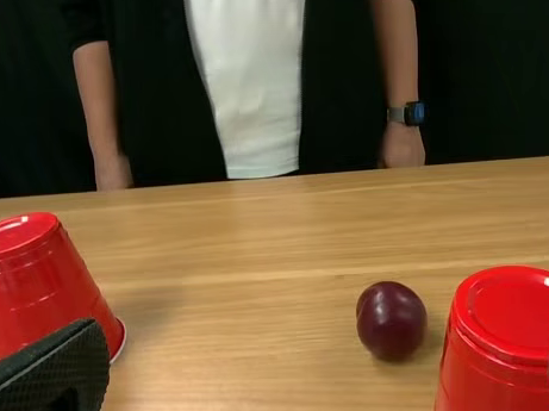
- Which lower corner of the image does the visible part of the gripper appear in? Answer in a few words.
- The lower left corner
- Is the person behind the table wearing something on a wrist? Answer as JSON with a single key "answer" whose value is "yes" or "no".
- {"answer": "yes"}
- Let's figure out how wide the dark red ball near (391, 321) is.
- Around 1.9 in.
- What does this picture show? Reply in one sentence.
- A wooden table holds two upside-down red cups and a round, dark red plum-like object, with a person in a white top and black outer layer standing behind it and part of a dark gripper at the lower left.
